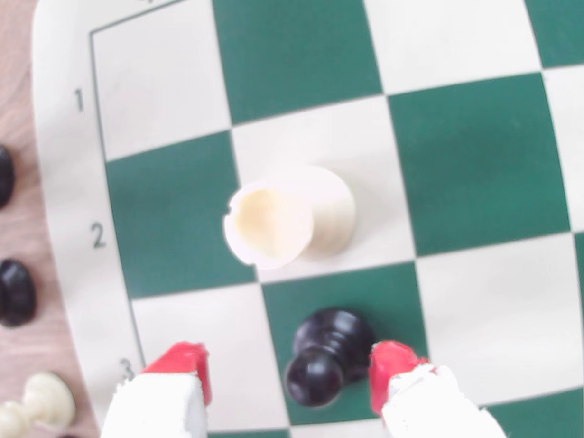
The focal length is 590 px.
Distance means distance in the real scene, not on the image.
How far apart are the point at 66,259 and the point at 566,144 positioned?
0.426 ft

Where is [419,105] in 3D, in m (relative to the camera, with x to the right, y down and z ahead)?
(0.028, -0.025, 0.124)

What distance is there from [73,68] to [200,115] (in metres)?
0.042

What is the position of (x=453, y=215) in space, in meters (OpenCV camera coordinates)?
(0.035, -0.001, 0.125)

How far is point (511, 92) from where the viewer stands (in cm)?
11.9

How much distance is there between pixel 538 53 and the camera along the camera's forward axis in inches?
4.56

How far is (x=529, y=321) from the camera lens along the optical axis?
0.402 ft

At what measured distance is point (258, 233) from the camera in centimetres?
10.4

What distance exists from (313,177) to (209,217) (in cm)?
2.9

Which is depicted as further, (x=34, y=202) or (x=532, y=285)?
(x=34, y=202)

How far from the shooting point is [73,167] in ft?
0.479

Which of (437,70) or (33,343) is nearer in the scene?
(437,70)

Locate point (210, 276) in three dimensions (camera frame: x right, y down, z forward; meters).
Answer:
(-0.020, 0.014, 0.140)

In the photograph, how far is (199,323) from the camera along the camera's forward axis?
14.2 cm

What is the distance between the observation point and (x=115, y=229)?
14.5 centimetres

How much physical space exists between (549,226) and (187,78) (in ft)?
0.298

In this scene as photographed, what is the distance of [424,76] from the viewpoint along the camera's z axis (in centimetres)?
12.3

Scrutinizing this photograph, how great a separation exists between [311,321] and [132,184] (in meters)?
0.056

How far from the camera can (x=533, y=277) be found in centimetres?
12.1

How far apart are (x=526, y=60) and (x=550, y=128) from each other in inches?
0.63
